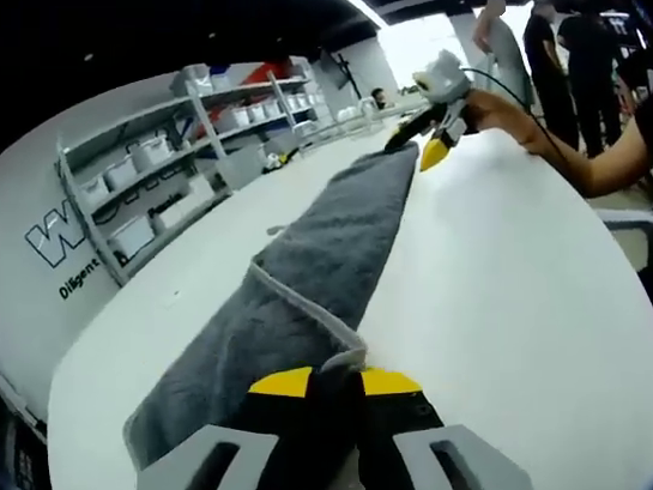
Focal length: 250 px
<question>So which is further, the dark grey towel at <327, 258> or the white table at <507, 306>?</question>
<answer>the dark grey towel</answer>
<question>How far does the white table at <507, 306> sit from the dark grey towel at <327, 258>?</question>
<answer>around 17.4 centimetres</answer>
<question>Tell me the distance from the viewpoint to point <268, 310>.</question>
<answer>around 22.1 centimetres</answer>
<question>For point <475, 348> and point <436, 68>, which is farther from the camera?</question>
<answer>point <436, 68></answer>
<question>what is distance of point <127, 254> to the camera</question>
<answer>around 167.6 centimetres</answer>
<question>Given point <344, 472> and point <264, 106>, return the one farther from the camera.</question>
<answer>point <264, 106></answer>
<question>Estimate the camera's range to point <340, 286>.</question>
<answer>around 21.5 centimetres</answer>
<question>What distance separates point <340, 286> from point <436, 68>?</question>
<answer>around 33.2 centimetres</answer>
